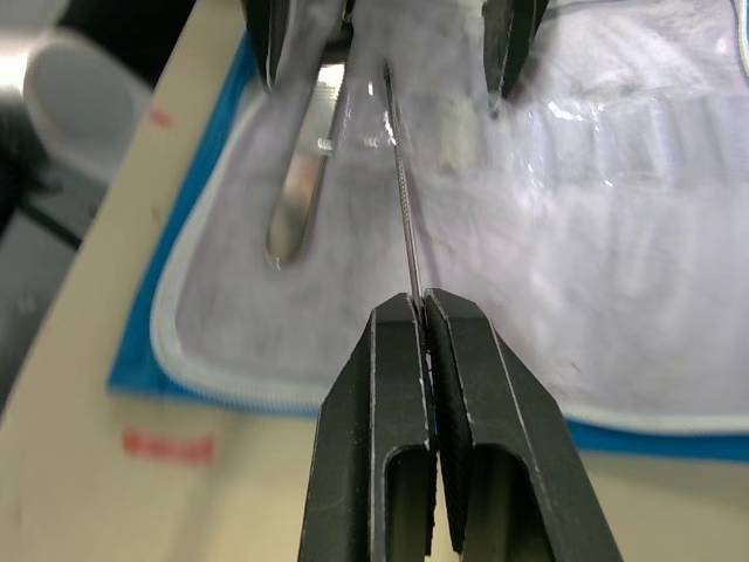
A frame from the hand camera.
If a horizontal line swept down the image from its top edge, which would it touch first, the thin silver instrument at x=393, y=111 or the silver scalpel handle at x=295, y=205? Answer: the thin silver instrument
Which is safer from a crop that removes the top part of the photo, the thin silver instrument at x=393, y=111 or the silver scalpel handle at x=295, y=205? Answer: the silver scalpel handle
